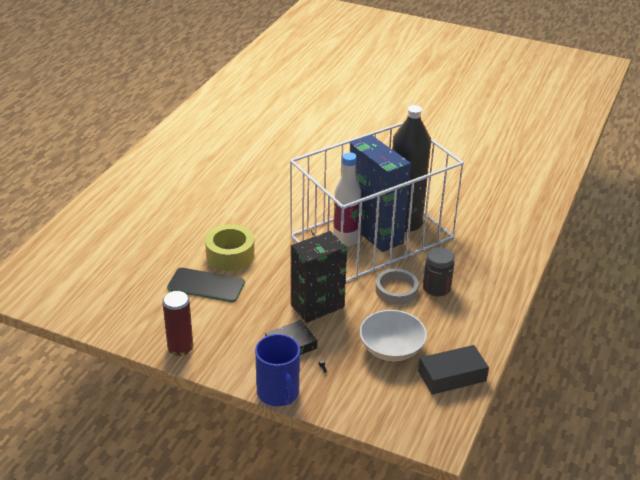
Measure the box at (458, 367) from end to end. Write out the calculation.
True size ≈ 12.8 cm
Endpoints: (421, 376), (485, 362)
Apparent size = √((485 - 421)² + (376 - 362)²) = 66 px
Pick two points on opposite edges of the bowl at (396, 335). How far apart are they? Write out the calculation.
True size ≈ 13.3 cm
Endpoints: (361, 335), (426, 335)
Apparent size = 426 - 361 = 65 px
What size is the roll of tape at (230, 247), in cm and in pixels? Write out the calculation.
True size ≈ 11.0 cm
Endpoints: (205, 247), (254, 247)
Apparent size = 254 - 205 = 49 px
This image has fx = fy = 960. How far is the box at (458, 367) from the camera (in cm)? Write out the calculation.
Distance from the camera = focal length · true size / apparent size = 960 · 12.8 / 66 = 186.2 cm
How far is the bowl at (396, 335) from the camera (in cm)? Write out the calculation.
Distance from the camera = focal length · true size / apparent size = 960 · 13.3 / 65 = 196.4 cm
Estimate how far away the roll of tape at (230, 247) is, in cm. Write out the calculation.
Distance from the camera = focal length · true size / apparent size = 960 · 11.0 / 49 = 215.5 cm
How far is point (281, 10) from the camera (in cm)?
468.3
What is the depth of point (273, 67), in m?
2.932
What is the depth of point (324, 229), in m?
2.291
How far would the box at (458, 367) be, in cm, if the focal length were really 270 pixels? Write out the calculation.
Distance from the camera = focal length · true size / apparent size = 270 · 12.8 / 66 = 52.4 cm
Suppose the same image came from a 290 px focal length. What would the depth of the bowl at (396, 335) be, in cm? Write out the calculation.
Distance from the camera = focal length · true size / apparent size = 290 · 13.3 / 65 = 59.3 cm
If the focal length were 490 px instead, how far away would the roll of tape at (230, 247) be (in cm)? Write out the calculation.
Distance from the camera = focal length · true size / apparent size = 490 · 11.0 / 49 = 110.0 cm
